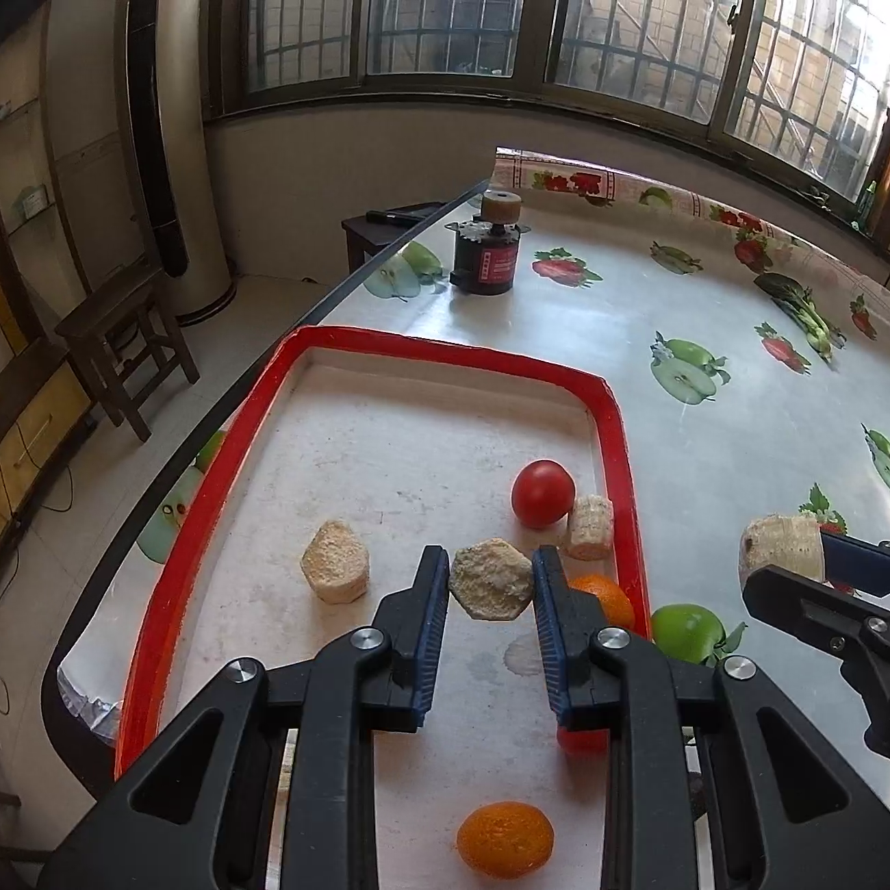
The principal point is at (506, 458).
Compute the position of the small crumbly beige chunk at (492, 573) relative to the camera in centimeters. Axis convention: x right, y down, z forward.
(0.1, 3.5, 11.6)

